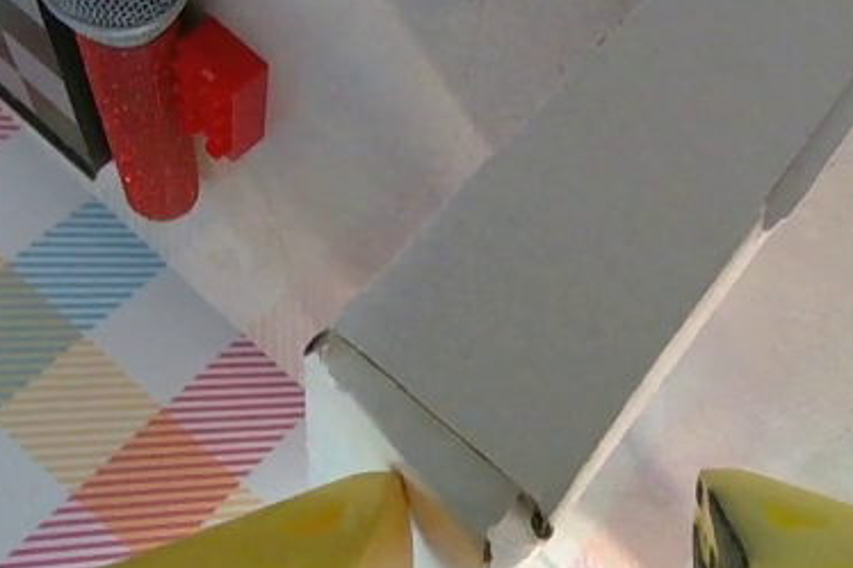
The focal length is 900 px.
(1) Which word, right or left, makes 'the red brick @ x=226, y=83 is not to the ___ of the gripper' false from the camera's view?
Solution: Left.
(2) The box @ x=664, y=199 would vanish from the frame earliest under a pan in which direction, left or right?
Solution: Left.
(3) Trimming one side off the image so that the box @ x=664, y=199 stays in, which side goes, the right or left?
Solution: Left.
